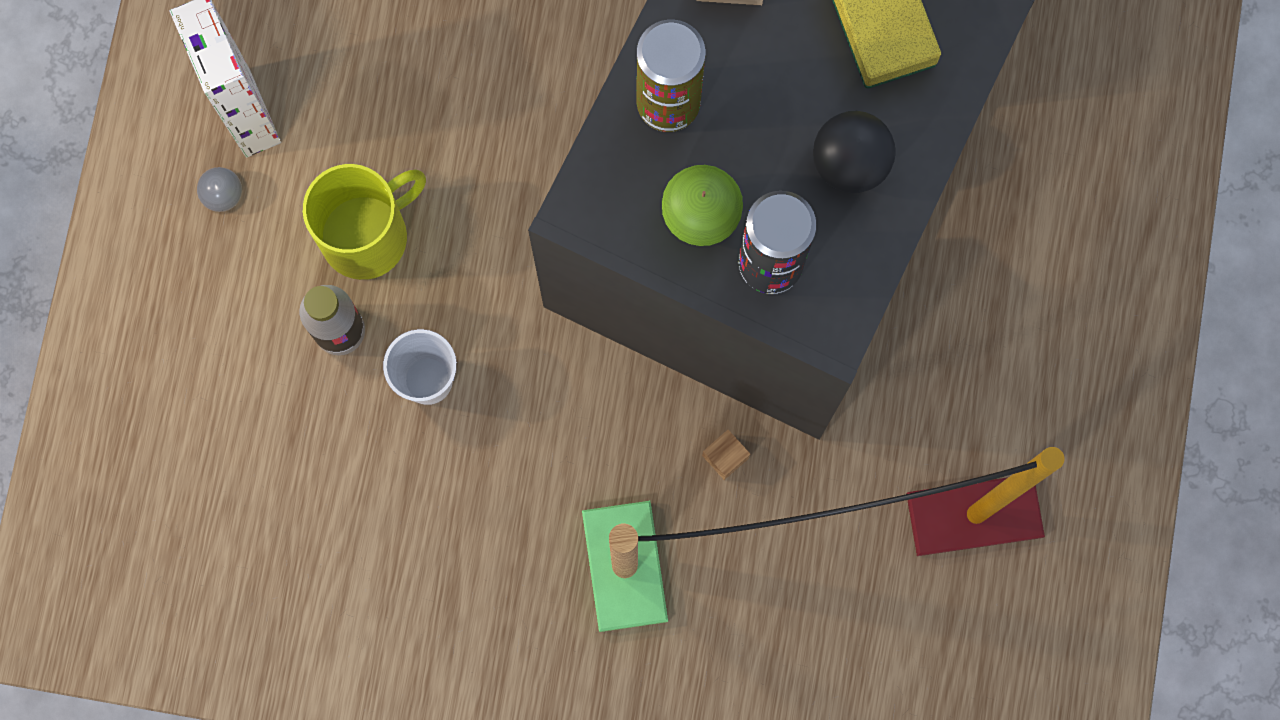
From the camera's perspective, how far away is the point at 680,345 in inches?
75.68

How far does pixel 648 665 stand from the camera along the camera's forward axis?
2.000m

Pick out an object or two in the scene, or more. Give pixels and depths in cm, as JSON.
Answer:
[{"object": "ball", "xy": [854, 151], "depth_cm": 170.9}, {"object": "box", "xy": [225, 76], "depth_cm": 188.9}]

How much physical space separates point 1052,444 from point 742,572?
0.320m

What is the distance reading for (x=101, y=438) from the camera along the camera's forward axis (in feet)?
6.688

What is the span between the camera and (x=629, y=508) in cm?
201.2

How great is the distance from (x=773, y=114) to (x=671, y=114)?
0.103 m

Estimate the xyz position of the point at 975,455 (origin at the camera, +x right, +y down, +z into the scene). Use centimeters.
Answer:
(31.9, 9.1, 203.7)

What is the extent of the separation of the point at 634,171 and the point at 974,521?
0.495 m

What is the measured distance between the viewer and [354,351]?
2055mm

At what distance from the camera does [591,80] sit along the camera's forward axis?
210.5 centimetres

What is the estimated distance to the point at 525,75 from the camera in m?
2.106

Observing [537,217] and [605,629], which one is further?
[605,629]

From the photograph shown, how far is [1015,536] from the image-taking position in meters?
2.008

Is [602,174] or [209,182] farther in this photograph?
[209,182]

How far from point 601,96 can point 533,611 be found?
51.1 cm

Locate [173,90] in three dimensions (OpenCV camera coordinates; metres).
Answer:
(-0.457, -0.264, 2.102)
